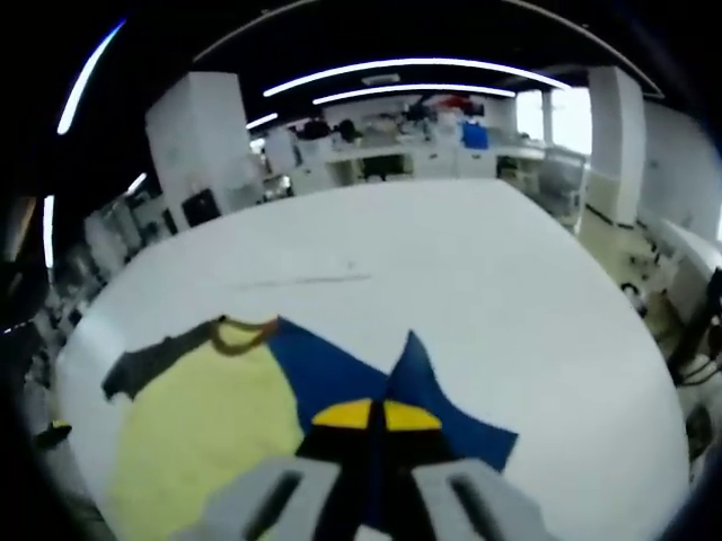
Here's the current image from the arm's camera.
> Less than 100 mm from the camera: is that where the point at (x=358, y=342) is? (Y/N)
N.
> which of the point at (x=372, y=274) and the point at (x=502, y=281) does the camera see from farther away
Farther: the point at (x=372, y=274)
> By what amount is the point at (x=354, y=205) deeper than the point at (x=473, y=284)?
The point at (x=354, y=205) sits 350 mm further back.
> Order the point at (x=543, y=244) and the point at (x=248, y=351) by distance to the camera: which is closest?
the point at (x=248, y=351)
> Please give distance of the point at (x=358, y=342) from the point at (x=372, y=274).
That's roughly 135 mm.
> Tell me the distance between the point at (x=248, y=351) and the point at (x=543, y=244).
I'd say 546 mm.
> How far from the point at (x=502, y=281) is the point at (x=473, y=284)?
About 49 mm.
